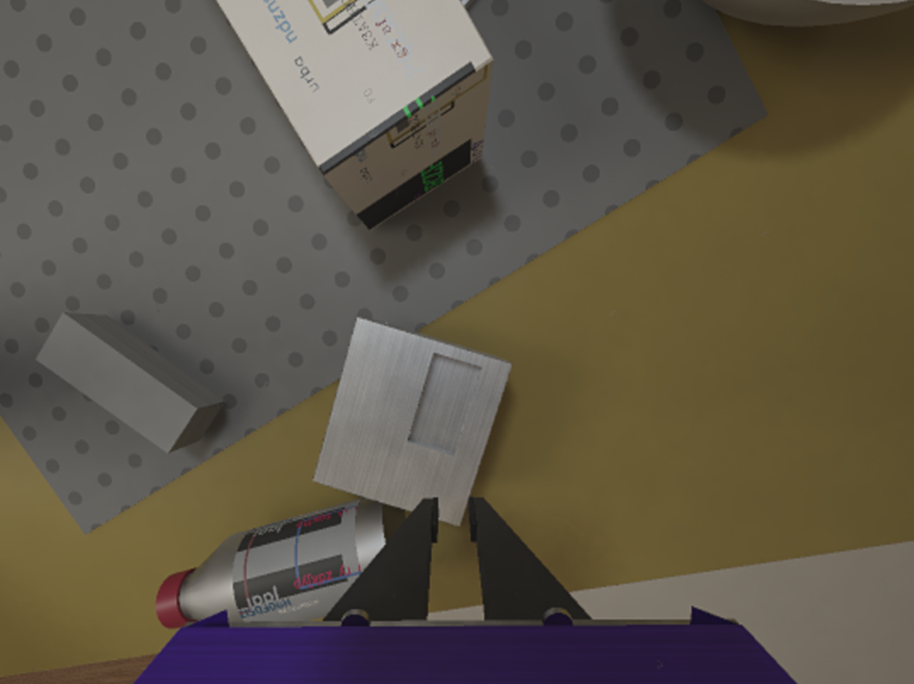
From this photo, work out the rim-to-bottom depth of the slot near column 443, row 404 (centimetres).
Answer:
about 0.5 cm
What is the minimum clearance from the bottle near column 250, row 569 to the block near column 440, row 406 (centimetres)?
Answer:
about 0.8 cm
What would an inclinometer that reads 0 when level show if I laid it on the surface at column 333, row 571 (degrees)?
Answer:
about 13 degrees
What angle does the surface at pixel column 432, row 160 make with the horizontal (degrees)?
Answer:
about 90 degrees
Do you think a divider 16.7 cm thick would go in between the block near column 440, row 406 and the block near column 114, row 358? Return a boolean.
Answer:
false
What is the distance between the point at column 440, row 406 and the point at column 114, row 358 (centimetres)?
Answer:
about 18.3 cm
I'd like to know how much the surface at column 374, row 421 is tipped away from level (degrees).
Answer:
about 0 degrees
